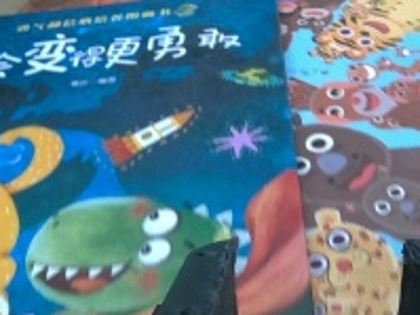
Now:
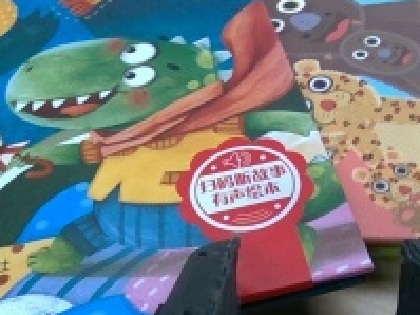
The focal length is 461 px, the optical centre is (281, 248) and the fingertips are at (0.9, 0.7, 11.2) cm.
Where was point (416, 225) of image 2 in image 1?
out of view
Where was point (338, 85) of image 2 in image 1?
[357, 243]
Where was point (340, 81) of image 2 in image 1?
[359, 238]
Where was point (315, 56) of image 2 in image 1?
[337, 204]
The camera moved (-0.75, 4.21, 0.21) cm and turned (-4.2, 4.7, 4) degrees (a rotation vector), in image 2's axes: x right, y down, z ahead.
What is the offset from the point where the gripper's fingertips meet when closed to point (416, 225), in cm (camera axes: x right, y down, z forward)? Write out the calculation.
In image 1: out of view, so can't triangulate
Depth ≈ 13.0 cm
Right of the camera = (x − centre x) × depth ÷ focal length = (416 − 281) × 13.0 ÷ 461 = 3.8 cm
Down from the camera = (y − centre y) × depth ÷ focal length = (225 − 248) × 13.0 ÷ 461 = -0.6 cm
From the fingertips = (right, down, depth) − fingertips = (3.8, -0.6, 13.0) − (0.9, 0.7, 11.2) = (2.9, -1.3, 1.8) cm
Would the fingertips close on that exact spot? no
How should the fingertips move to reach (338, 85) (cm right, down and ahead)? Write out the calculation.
In image 1: (357, 243)
Lens distortion: small
Without the rotation = (357, 243) rotated by (4.2, -4.7, -4) degrees = (317, 205)
Disparity in y = 205 − 85 = 120 px
Pixels from centre = 205 − 248 = -43 px
Depth = (focal length × move down − pixels from centre × move ahead) ÷ disparity = (461 × 4.21 − (-43) × 0.21) ÷ 120 = (1940.81 − (-9.03)) ÷ 120 = 1949.84 ÷ 120 = 16.2 cm
Right of the camera = (x − centre x) × depth ÷ focal length = (338 − 281) × 16.2 ÷ 461 = 2.0 cm
Down from the camera = (y − centre y) × depth ÷ focal length = (85 − 248) × 16.2 ÷ 461 = -5.7 cm
From the fingertips = (right, down, depth) − fingertips = (2.0, -5.7, 16.2) − (0.9, 0.7, 11.2) = (1.1, -6.4, 5.0) cm
Would the fingertips close on that exact spot? no
